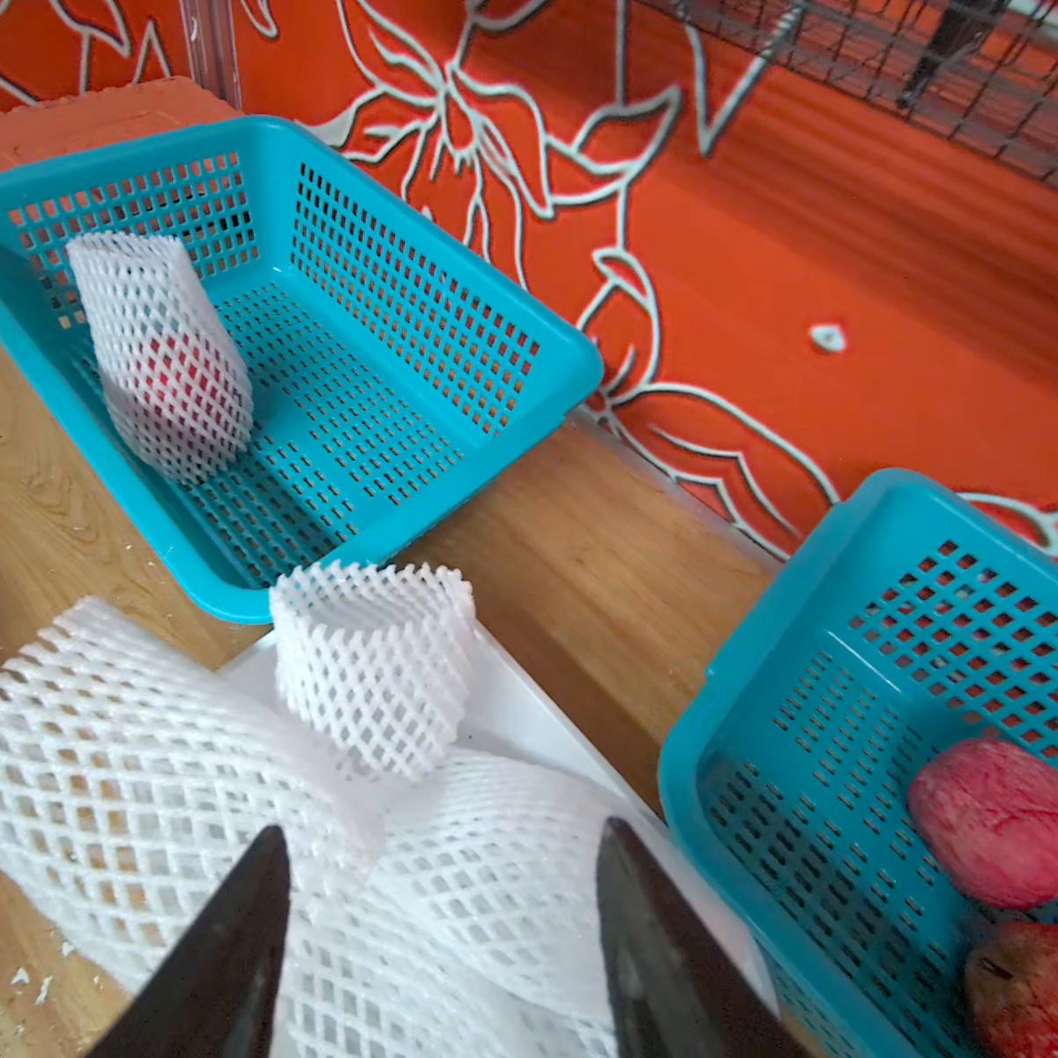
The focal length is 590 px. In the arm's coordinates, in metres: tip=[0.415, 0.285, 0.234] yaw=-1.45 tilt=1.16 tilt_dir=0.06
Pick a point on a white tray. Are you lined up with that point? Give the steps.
White tray: pixel (514, 721)
Going straight down, the gripper lands at: (382, 955)
Gap right in the picture ≈ 0.055 m
Gap up in the picture ≈ 0.085 m
Picture right, in the arm's axes = (cos(yaw), sin(yaw)) = (cos(-1.45), sin(-1.45)) = (0.121, -0.993)
Picture up, in the arm's axes = (-sin(yaw), cos(yaw)) = (0.993, 0.121)
Move = gap right × picture right + gap up × picture up = 0.055 × (0.121, -0.993) + 0.085 × (0.993, 0.121) = (0.091, -0.044) m
Goal = tip + move = (0.415, 0.285) + (0.091, -0.044) = (0.506, 0.241) m
Length of the move = √(0.091² + (-0.044)²) = 0.101 m
Lined up (within 0.02 m)? 0.101 ≥ 0.02, so no
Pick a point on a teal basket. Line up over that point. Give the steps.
Teal basket: pixel (414, 368)
Going straight down, the gripper lands at: (382, 955)
Gap right in the picture ≈ -0.002 m
Gap up in the picture ≈ 0.356 m
Picture right, in the arm's axes = (cos(yaw), sin(yaw)) = (cos(-1.45), sin(-1.45)) = (0.121, -0.993)
Picture up, in the arm's axes = (-sin(yaw), cos(yaw)) = (0.993, 0.121)
Move = gap right × picture right + gap up × picture up = -0.002 × (0.121, -0.993) + 0.356 × (0.993, 0.121) = (0.353, 0.045) m
Goal = tip + move = (0.415, 0.285) + (0.353, 0.045) = (0.768, 0.330) m
Length of the move = √(0.353² + 0.045²) = 0.356 m
Lined up already (within 0.02 m)? 0.356 ≥ 0.02, so no
